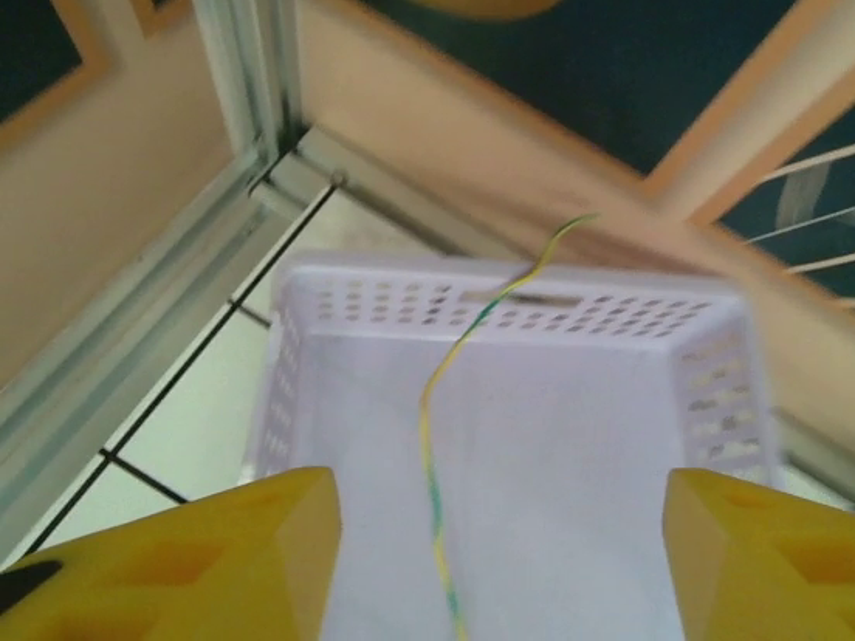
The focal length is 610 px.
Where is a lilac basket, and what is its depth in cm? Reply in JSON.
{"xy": [713, 394], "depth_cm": 35.5}
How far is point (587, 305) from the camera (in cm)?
34.6
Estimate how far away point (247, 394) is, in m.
0.345
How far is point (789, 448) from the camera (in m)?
0.419
